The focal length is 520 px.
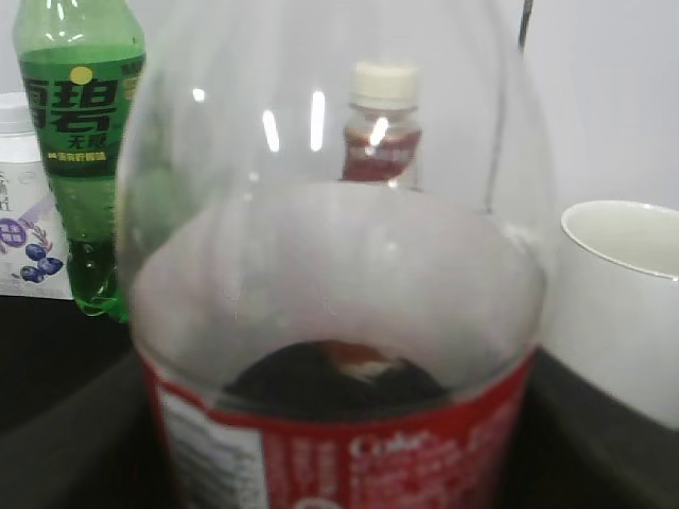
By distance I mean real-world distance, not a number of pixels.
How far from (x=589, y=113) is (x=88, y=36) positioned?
1.155 feet

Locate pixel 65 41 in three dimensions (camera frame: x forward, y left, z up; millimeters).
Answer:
(243, 128, 89)

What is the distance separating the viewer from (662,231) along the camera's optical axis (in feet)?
0.862

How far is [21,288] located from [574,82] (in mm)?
409

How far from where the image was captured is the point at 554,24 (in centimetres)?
38.6

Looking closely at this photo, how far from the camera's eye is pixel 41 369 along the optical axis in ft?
0.875

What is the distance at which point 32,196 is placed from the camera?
0.305 metres

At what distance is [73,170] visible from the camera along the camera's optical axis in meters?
0.270

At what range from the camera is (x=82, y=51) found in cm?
24.7

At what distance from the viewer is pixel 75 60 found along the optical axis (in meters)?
0.248

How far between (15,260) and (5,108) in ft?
0.290

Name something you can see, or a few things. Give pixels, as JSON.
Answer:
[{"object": "cola", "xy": [340, 319]}, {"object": "white mug", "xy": [621, 298]}]

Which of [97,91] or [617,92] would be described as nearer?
[97,91]

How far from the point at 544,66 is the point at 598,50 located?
38mm

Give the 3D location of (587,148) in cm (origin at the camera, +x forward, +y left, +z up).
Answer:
(42.2, -19.7, 6.9)

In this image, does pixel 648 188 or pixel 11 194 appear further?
pixel 648 188

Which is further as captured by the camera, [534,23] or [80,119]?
[534,23]

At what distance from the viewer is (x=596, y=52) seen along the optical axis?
39.0 centimetres
